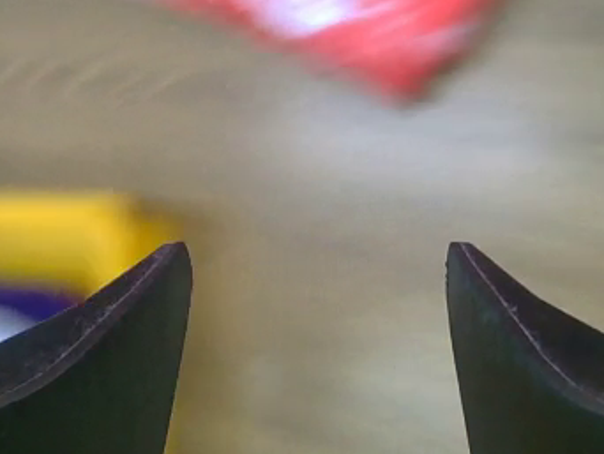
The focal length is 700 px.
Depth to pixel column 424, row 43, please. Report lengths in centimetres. 29.6 cm
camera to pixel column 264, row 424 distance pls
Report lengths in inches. 14.9 in
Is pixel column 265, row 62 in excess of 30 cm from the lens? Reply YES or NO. YES
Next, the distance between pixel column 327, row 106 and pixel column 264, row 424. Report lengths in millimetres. 171 mm
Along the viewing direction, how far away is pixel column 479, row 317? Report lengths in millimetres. 113 mm
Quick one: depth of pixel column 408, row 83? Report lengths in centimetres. 31.3 cm
